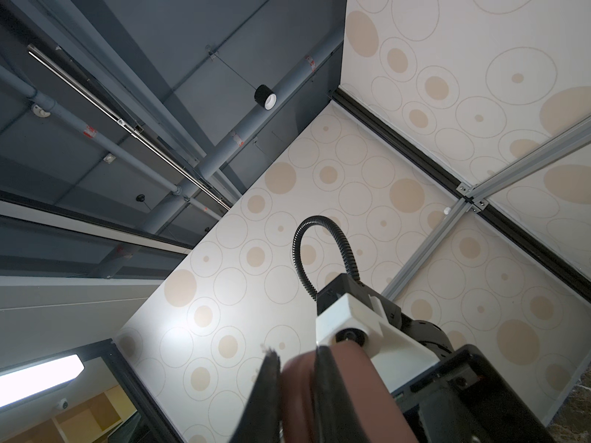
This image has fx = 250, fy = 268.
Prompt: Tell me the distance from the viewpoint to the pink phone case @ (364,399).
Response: 11.6 cm

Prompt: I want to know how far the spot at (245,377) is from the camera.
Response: 70.0 cm

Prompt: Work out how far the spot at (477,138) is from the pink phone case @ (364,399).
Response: 66.7 cm

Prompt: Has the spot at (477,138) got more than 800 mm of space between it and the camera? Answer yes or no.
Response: no

